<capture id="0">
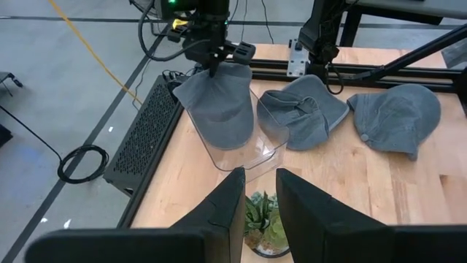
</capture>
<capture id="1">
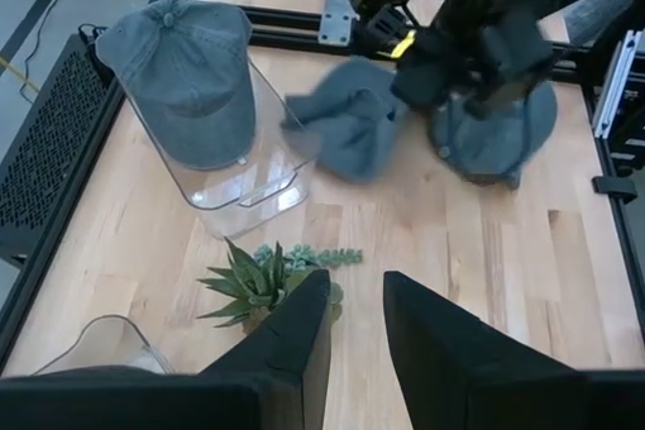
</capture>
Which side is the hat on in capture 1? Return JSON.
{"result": "left"}
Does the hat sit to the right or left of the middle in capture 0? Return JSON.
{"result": "right"}
